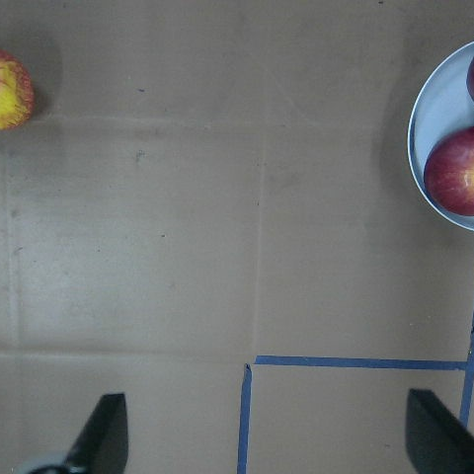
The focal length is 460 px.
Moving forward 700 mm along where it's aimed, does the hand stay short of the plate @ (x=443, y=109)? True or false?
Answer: false
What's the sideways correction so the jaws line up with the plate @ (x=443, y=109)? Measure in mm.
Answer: 192 mm to the right to line up with the plate @ (x=443, y=109).
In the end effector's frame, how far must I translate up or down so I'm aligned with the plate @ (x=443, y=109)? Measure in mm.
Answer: The up/down offset of the plate @ (x=443, y=109) from the tool axis, in the tool frame, is 155 mm up.
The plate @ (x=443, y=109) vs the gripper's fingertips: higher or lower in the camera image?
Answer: In the camera image, the plate @ (x=443, y=109) appears higher than the gripper's fingertips.
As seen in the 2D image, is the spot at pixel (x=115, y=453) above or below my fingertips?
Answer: In the 2D image, the spot at pixel (x=115, y=453) is below the fingertips.
